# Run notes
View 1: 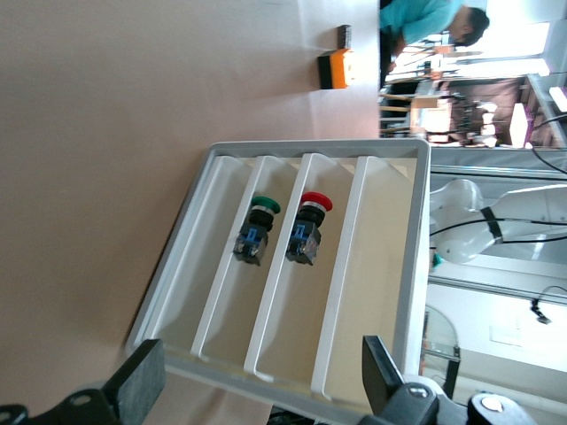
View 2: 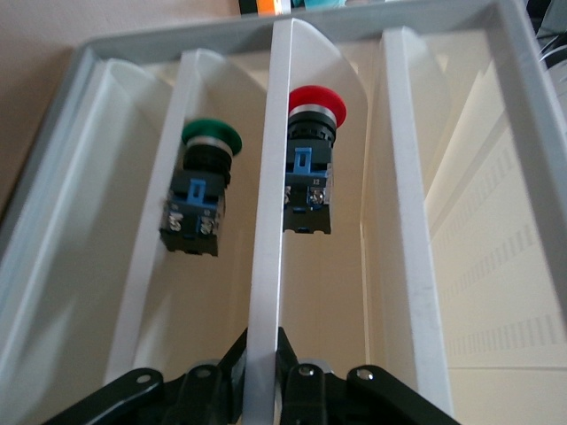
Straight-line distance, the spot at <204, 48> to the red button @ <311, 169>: 12.7 centimeters.
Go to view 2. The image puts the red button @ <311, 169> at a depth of 17.6 centimeters.
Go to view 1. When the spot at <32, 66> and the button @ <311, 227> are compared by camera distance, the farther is the button @ <311, 227>.
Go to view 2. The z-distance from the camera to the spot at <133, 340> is 15.8 centimeters.
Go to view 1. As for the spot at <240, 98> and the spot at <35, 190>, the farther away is the spot at <240, 98>.
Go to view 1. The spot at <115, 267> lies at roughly 36.1 centimeters from the camera.
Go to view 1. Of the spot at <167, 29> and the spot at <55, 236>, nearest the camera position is the spot at <55, 236>.
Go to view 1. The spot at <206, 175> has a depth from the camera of 45.4 centimeters.
